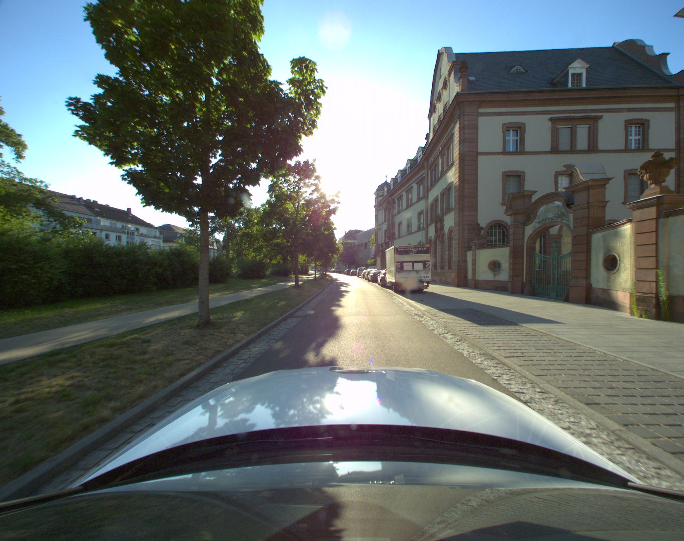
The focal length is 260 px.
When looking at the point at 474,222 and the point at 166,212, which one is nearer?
the point at 166,212

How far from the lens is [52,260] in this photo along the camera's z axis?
811 centimetres

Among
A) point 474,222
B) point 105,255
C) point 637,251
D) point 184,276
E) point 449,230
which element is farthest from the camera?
point 449,230

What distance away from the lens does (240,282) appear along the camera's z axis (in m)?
22.6

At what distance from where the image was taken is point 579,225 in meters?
10.9

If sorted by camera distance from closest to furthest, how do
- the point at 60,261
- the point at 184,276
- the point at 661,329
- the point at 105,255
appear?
the point at 661,329 < the point at 60,261 < the point at 105,255 < the point at 184,276

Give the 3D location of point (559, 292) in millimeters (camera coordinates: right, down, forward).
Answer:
(10732, 1188, 12891)

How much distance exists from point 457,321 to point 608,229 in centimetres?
727

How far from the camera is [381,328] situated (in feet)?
22.5

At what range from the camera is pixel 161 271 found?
39.9ft

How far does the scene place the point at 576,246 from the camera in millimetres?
10950

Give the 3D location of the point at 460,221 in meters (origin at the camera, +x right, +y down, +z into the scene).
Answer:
(9.26, -3.80, 20.89)

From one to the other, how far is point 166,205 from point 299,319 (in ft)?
16.0

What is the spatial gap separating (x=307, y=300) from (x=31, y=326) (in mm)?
8741

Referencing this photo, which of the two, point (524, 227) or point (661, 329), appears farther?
point (524, 227)

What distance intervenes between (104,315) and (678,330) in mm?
15074

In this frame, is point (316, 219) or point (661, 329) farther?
point (316, 219)

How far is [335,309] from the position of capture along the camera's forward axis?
10131 mm

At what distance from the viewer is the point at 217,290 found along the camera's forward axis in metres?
15.6

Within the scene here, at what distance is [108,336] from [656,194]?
14561 mm

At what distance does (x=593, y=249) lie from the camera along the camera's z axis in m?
10.4

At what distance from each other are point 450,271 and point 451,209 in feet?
18.0

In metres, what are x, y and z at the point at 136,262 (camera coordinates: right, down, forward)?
(-9.35, -0.29, 11.35)
